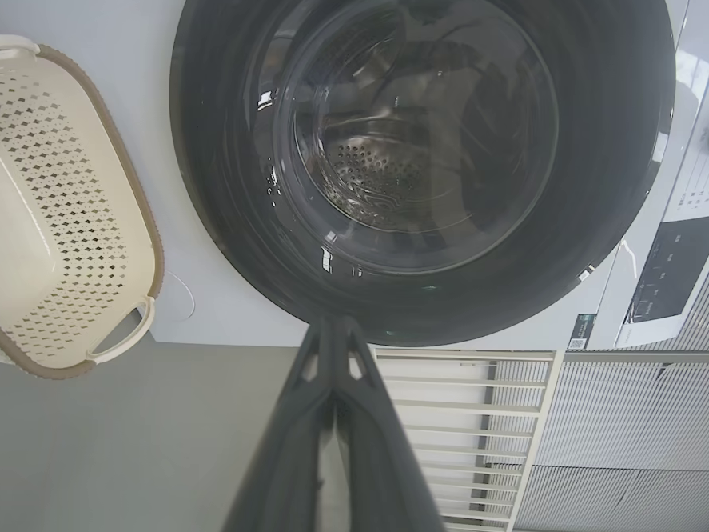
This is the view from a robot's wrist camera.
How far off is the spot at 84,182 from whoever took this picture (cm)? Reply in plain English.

The spot at 84,182 lies at roughly 42.6 cm from the camera.

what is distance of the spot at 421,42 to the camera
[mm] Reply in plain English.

In this image, the depth of the spot at 421,42 is roughly 357 mm.

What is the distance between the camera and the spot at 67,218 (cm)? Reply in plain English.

Seen from the camera, the spot at 67,218 lies at a depth of 44.8 cm.

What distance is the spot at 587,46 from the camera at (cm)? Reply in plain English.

From the lens, the spot at 587,46 is about 30.9 cm away.

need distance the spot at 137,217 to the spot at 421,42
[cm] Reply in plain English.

The distance separating the spot at 137,217 and the spot at 421,42 is roughly 36.6 cm.

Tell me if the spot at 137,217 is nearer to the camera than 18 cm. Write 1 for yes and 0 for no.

0

